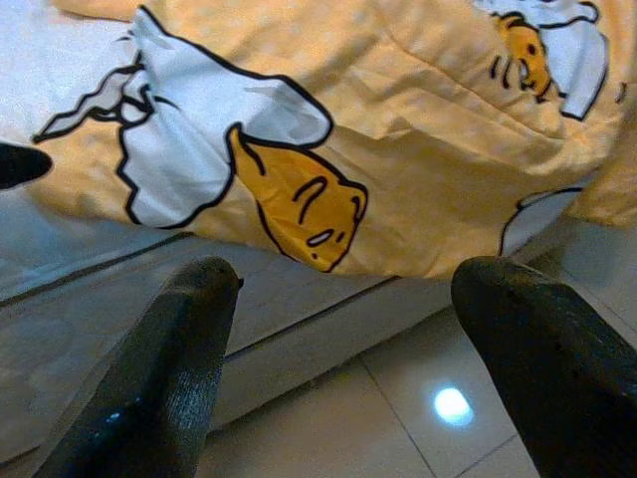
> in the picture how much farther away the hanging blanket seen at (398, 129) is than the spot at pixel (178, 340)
Estimated 27.3 cm.
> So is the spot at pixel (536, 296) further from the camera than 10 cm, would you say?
nope
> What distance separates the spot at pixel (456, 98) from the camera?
It's about 36.0 cm away.
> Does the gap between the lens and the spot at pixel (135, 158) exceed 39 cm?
nope
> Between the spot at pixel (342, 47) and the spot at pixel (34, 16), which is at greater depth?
I'd go with the spot at pixel (34, 16).
